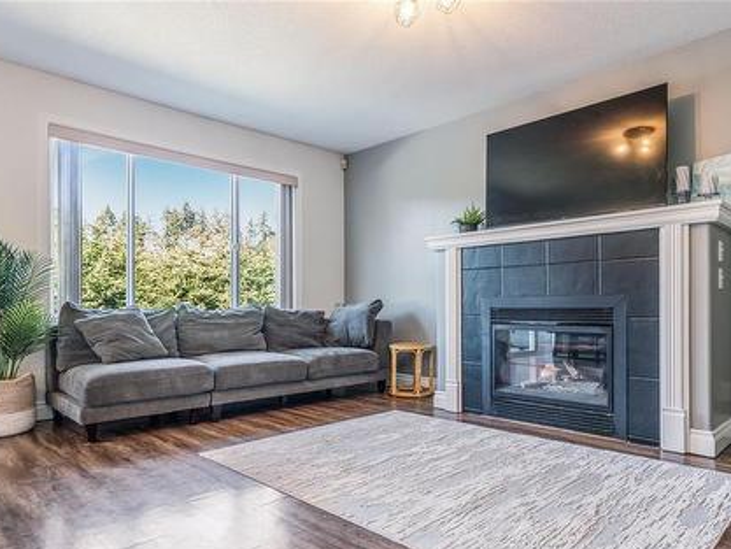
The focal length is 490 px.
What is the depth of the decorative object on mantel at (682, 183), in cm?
301.0
